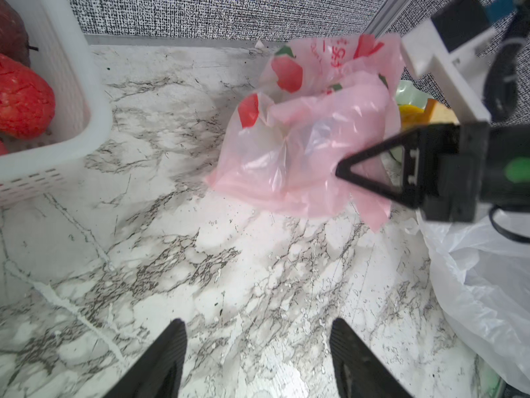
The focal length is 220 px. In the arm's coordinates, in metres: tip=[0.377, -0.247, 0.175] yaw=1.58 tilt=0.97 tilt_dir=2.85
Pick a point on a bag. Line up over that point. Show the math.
Bag: pixel (319, 111)
Going straight down, the gripper lands at: (192, 319)
Error right in the image ≈ 0.071 m
Error up in the image ≈ 0.161 m
Image right, in the arm's axes = (cos(yaw), sin(yaw)) = (cos(1.58), sin(1.58)) = (-0.009, 1.000)
Image up, in the arm's axes = (-sin(yaw), cos(yaw)) = (-1.000, -0.009)
Move = error right × image right + error up × image up = 0.071 × (-0.009, 1.000) + 0.161 × (-1.000, -0.009) = (-0.162, 0.070) m
New position = tip + move = (0.377, -0.247) + (-0.162, 0.070) = (0.215, -0.177) m
Length of the move = √((-0.162)² + 0.070²) = 0.176 m
Lined up to begin with (within 0.02 m)? 0.176 ≥ 0.02, so no
